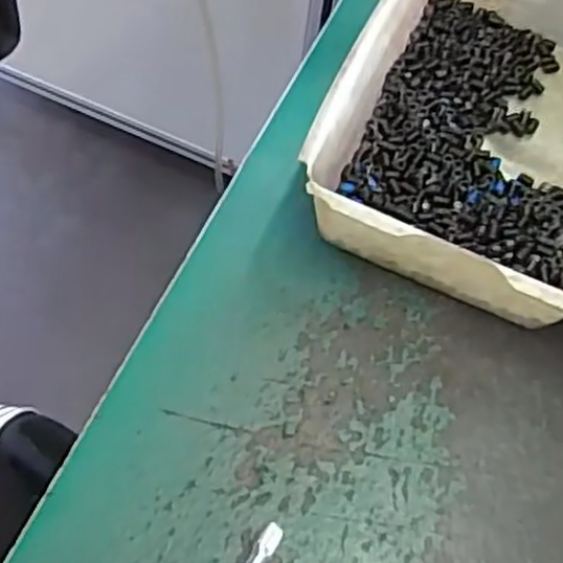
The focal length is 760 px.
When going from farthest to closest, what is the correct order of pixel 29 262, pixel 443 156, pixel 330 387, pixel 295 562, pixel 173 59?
1. pixel 29 262
2. pixel 173 59
3. pixel 443 156
4. pixel 330 387
5. pixel 295 562

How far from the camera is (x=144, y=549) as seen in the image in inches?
11.72

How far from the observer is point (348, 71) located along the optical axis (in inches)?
13.66

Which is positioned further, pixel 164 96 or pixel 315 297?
pixel 164 96

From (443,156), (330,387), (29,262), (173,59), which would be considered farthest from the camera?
(29,262)

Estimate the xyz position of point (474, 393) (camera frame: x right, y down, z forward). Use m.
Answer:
(0.082, 0.047, 0.333)

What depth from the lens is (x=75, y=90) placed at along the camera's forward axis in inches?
43.05

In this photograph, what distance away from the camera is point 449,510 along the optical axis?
0.310m

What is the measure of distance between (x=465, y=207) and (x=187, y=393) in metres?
0.155

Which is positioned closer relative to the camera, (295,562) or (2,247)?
(295,562)

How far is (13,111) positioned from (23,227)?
265 mm

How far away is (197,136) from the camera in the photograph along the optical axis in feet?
3.542

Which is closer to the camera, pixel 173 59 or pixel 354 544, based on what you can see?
pixel 354 544

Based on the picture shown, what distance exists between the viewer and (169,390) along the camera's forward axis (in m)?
0.326

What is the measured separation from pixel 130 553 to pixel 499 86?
0.290 metres

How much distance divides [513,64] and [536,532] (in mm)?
239

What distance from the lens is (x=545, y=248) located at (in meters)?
0.351

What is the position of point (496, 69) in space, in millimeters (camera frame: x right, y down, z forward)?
(116, -114, 406)

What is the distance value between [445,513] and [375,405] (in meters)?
0.049

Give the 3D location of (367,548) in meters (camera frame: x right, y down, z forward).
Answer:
(0.033, 0.101, 0.302)

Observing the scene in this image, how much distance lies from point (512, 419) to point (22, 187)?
1042mm

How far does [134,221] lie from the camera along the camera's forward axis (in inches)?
47.17

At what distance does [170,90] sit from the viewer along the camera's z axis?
1013mm
